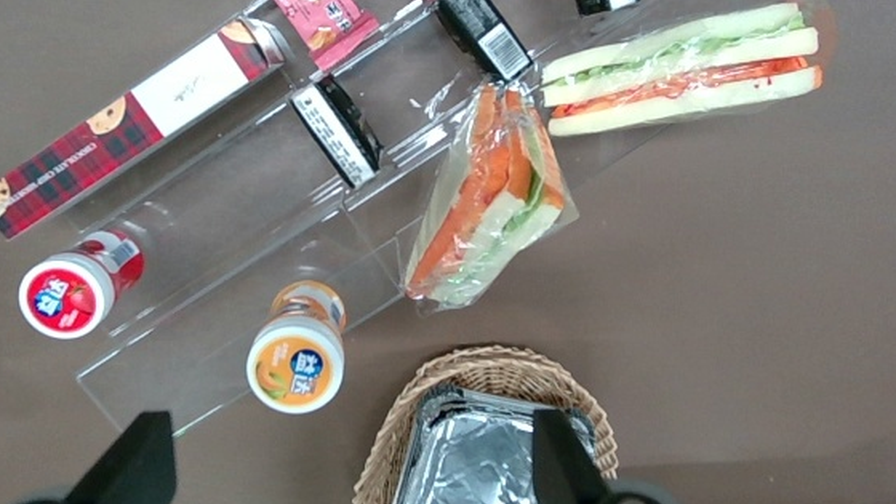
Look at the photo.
need to line up on the small black packet seen at (466,12), how much each way
Use metres. No need to be exact. Positive means right and up.
Answer: +0.05, +0.15
Going 0.14 meters along the direction the fingers point: short of the small black packet seen at (466,12) still? (yes/no)
Answer: yes
What planar move lines the claw up with the sandwich seen at (744,58), no forward motion (metres)? No need to be exact. Positive means right and up.
Answer: +0.19, +0.11
